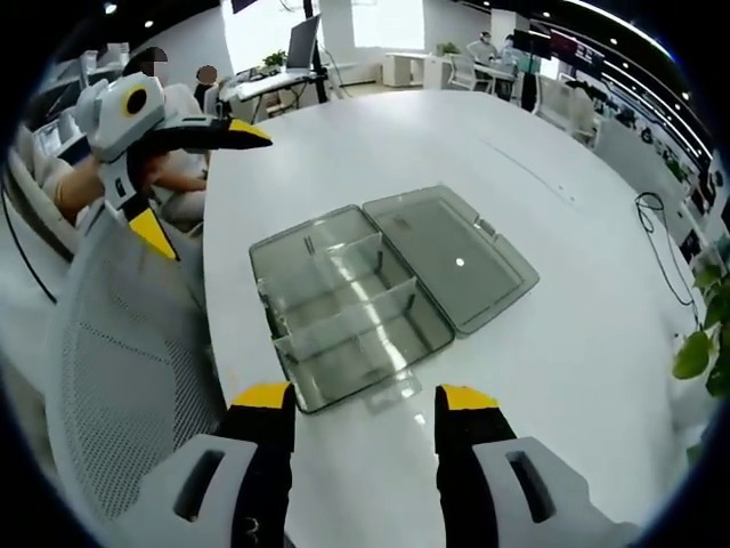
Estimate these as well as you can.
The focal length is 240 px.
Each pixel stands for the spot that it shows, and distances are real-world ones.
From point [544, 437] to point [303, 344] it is 0.226 meters.
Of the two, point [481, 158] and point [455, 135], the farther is point [455, 135].
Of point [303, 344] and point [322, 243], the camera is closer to point [303, 344].
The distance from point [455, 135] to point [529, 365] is 0.475 meters.
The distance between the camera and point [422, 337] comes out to 0.199 meters.
